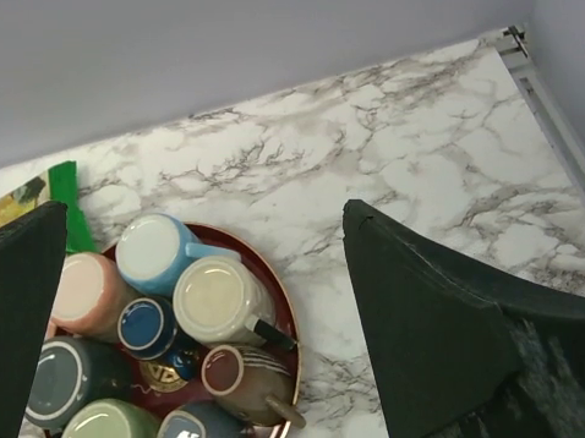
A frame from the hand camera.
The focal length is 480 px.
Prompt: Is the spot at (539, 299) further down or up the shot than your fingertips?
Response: down

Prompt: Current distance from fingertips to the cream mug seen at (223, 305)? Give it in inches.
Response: 13.0 inches

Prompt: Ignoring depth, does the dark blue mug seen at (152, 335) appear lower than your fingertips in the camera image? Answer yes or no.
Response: yes

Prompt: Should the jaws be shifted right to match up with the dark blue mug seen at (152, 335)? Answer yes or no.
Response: no

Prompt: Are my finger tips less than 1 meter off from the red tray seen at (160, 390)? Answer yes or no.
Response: yes

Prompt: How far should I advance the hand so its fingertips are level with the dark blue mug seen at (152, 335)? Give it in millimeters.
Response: 80 millimeters

